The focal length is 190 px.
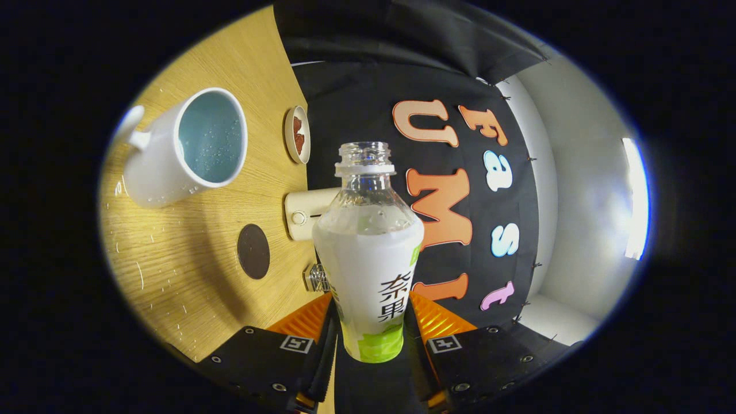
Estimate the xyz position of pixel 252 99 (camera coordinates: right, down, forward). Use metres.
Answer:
(-0.238, -0.262, 0.245)

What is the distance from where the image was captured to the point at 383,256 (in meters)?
0.081

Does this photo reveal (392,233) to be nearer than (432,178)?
Yes

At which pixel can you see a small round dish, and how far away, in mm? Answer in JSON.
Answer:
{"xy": [298, 134], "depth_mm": 472}

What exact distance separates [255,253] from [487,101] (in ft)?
4.768

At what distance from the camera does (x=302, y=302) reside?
38.1 centimetres

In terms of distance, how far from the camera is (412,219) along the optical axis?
0.093 m

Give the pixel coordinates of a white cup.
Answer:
[184, 147]

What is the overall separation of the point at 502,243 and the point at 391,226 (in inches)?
39.11

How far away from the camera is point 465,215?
2.471ft

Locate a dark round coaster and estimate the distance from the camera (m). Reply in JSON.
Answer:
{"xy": [253, 251], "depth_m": 0.250}

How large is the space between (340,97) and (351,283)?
89.4cm

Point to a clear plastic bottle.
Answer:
(368, 253)

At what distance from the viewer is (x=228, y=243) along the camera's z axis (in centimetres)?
19.7

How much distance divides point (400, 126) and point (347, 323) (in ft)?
2.668

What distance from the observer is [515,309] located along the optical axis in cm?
85.8

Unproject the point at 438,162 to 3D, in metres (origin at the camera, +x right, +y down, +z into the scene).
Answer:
(0.278, -0.252, 0.736)

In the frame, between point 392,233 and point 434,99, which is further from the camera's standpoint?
point 434,99

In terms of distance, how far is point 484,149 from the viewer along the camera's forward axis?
2.604 ft

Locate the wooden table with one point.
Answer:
(190, 282)

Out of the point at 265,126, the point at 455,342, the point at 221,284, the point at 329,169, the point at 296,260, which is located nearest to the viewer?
the point at 455,342

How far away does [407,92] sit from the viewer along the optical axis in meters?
0.737
